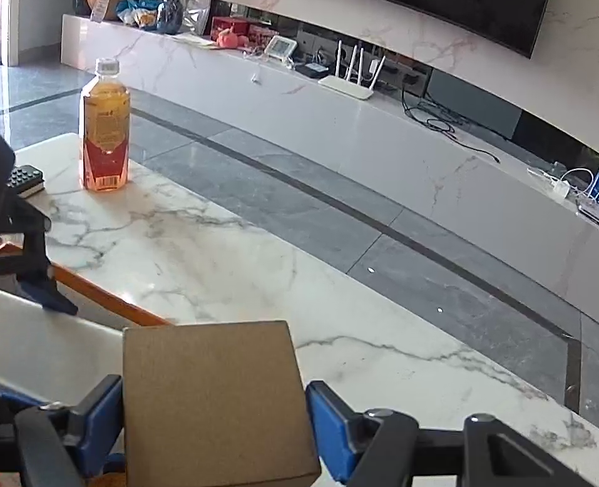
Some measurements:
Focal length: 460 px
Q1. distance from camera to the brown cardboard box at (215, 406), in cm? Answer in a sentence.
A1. The distance from the camera to the brown cardboard box at (215, 406) is 11.4 cm.

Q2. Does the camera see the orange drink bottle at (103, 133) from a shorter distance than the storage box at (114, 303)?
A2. nope

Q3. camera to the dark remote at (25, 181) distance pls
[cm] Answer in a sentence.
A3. The z-distance from the camera to the dark remote at (25, 181) is 54.9 cm.

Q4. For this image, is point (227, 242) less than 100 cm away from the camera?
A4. yep

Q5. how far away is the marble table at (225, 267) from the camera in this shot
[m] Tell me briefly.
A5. The depth of the marble table at (225, 267) is 0.545 m.

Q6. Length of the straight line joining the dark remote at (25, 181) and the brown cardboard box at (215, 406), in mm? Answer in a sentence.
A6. The vector from the dark remote at (25, 181) to the brown cardboard box at (215, 406) has a length of 572 mm.

